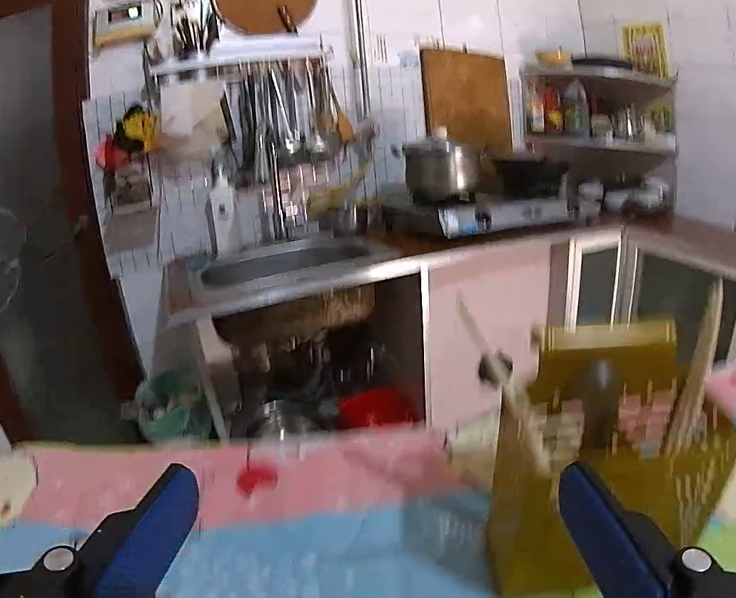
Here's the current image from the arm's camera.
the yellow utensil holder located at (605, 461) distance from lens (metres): 0.189
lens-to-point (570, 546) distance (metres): 0.210
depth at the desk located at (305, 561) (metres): 0.280
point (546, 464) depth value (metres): 0.195
